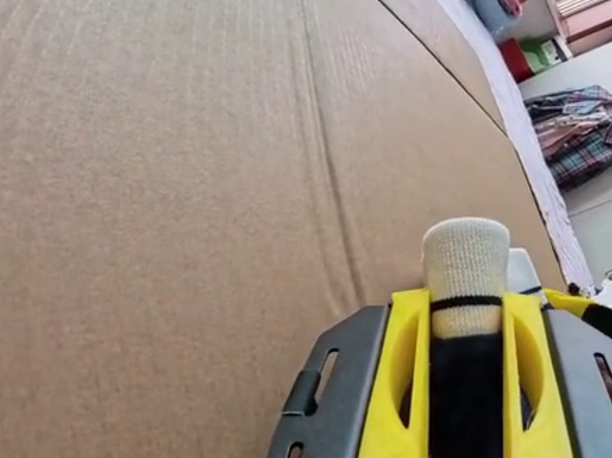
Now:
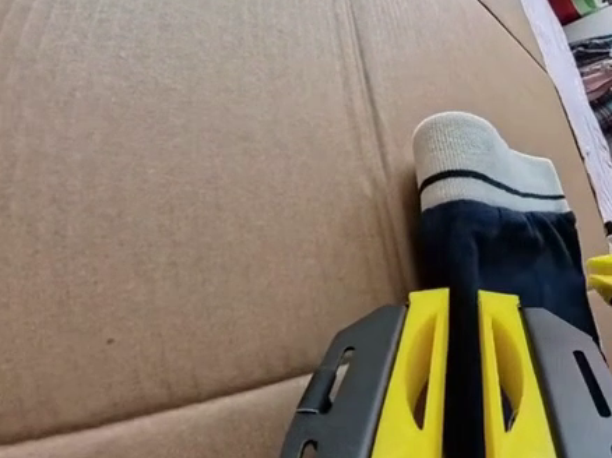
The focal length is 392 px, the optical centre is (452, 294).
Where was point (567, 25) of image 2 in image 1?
[522, 83]
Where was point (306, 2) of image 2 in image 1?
[263, 80]
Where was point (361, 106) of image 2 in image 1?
[330, 216]
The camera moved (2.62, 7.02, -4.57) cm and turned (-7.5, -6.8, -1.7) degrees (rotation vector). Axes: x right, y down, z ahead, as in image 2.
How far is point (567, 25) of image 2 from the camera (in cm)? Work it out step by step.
Same point in image 1: (522, 83)
Lens distortion: too large to triangulate
Depth by eye ≈ 286.4 cm
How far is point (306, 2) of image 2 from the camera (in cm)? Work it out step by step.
Same point in image 1: (263, 80)
Lens distortion: too large to triangulate
Depth by eye ≈ 28.4 cm
